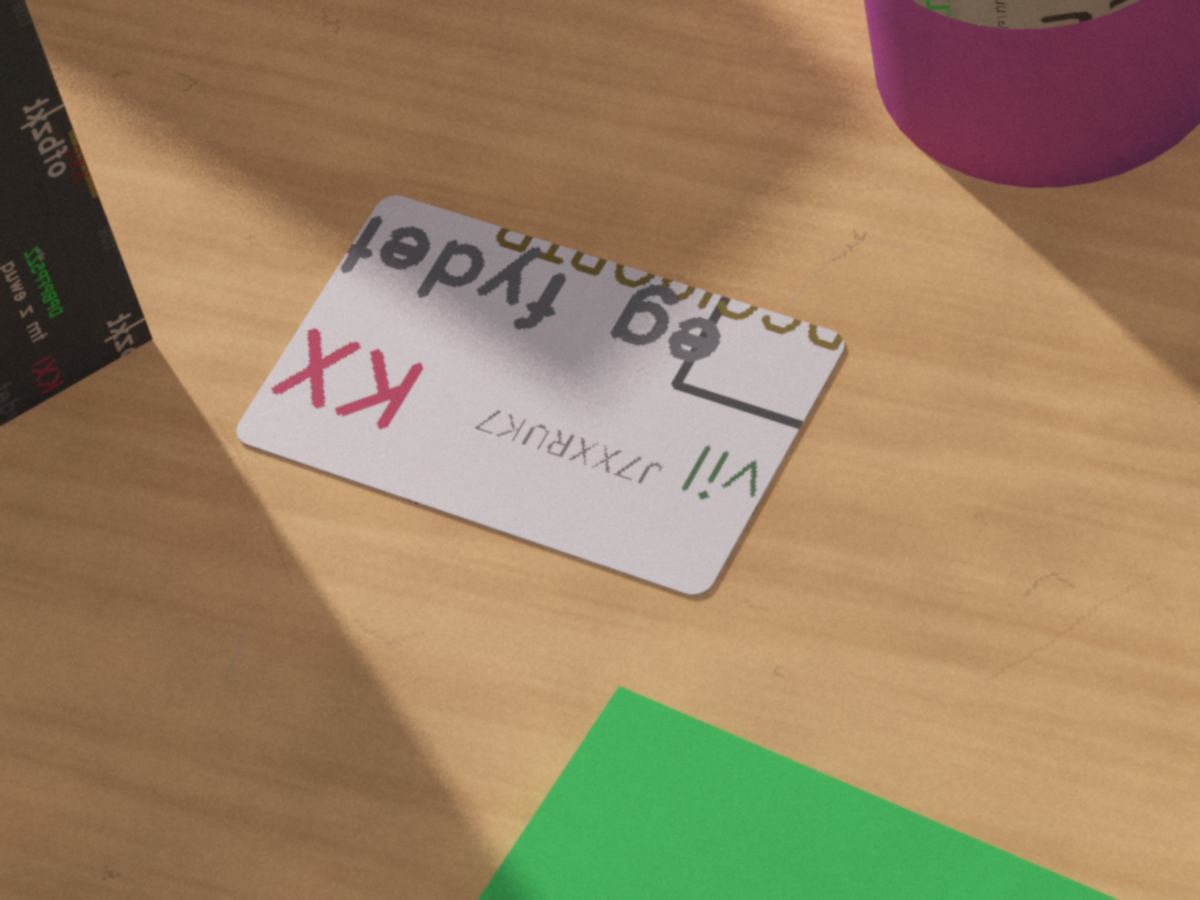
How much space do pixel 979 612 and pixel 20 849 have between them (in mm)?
151

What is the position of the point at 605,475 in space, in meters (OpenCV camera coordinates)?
(0.001, 0.004, 0.720)

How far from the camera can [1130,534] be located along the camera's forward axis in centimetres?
70.0

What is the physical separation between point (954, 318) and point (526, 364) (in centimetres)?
6.9

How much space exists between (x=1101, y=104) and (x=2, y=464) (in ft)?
0.613

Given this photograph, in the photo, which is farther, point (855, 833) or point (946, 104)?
point (946, 104)

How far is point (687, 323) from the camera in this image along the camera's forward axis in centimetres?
73.5

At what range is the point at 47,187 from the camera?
71.1 centimetres

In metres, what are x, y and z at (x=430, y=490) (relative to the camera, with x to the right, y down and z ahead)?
(-0.027, 0.006, 0.724)

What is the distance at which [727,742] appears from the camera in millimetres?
684

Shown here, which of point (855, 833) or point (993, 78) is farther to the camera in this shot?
point (993, 78)

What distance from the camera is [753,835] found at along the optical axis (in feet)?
2.213

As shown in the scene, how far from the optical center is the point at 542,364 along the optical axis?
0.735 m

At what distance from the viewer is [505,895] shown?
675 millimetres

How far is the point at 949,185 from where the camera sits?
74.5 centimetres

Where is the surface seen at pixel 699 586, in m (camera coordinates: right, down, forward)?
(0.015, 0.021, 0.705)

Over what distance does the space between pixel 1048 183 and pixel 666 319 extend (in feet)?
0.217

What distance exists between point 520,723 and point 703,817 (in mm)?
36

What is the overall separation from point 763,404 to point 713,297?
2.4cm

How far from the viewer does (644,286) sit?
74.1cm
